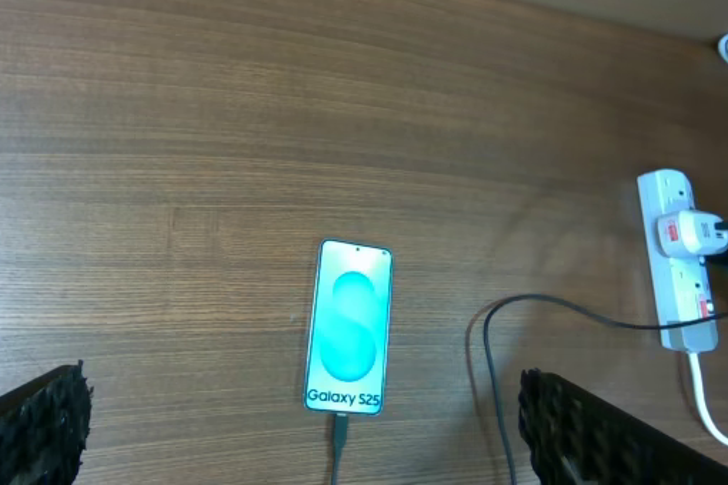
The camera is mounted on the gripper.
the phone @ 351,297 end-to-end length - 0.143 metres.
